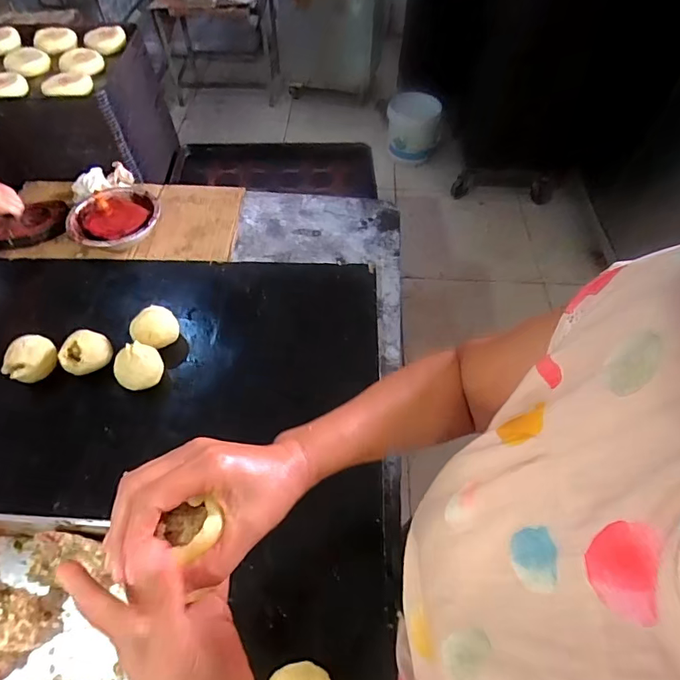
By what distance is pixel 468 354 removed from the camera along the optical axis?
1.358 ft

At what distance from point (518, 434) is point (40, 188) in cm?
125.9

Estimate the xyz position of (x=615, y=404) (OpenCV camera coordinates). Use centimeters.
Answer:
(14.5, 3.4, 24.1)

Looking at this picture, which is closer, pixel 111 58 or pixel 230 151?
pixel 111 58

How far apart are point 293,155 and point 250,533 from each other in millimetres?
1343

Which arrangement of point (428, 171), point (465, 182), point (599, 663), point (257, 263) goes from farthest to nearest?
point (428, 171)
point (465, 182)
point (257, 263)
point (599, 663)

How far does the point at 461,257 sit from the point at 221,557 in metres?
2.08

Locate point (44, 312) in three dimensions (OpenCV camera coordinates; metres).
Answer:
(-0.550, -0.051, 0.850)

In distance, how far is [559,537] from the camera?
0.26 meters

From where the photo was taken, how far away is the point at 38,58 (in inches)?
43.10

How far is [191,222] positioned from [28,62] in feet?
1.89

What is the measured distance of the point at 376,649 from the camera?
579mm

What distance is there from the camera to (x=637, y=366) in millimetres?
234

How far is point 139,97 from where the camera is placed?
125.4cm

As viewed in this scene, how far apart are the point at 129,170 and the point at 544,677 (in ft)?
4.05

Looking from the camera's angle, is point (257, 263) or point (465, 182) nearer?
point (257, 263)

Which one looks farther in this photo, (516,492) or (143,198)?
(143,198)

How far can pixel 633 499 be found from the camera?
224 mm

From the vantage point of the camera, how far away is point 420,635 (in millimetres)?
378

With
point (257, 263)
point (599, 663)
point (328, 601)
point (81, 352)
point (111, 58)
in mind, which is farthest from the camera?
point (111, 58)

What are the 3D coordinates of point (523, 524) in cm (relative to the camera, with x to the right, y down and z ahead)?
(11.2, 11.3, 27.9)

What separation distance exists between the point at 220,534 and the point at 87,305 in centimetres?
73.9

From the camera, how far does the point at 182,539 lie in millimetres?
287
